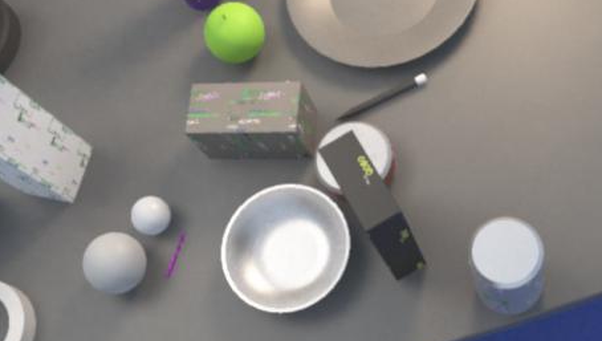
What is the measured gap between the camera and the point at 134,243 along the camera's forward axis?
3.046ft

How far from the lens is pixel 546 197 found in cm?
87.4

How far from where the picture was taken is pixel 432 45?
0.945 m

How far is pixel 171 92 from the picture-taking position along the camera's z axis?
3.404ft

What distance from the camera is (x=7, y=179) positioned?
990 mm
